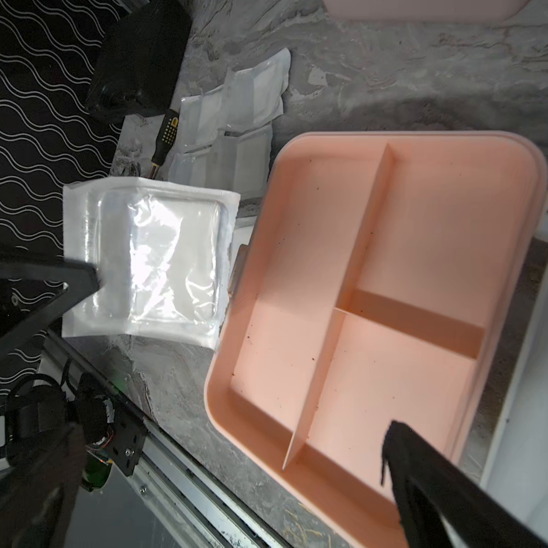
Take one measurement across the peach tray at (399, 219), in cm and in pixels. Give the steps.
Actual size ≈ 21.7 cm
Opposite edges: (303, 503), (426, 132)
Apparent size = √((426 - 303)² + (503 - 132)²) = 391 px
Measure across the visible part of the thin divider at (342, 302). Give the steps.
Actual size ≈ 20.6 cm
Opposite edges: (292, 460), (392, 149)
Apparent size = √((392 - 292)² + (460 - 149)²) = 327 px
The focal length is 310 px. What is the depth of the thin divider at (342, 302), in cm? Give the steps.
Distance from the camera = focal length · actual size / apparent size = 310 · 20.6 / 327 = 19.5 cm
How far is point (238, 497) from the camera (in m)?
0.35
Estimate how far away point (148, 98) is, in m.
0.55
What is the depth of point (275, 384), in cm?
23.6
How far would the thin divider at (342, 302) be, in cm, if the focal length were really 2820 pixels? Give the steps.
Distance from the camera = focal length · actual size / apparent size = 2820 · 20.6 / 327 = 177.7 cm
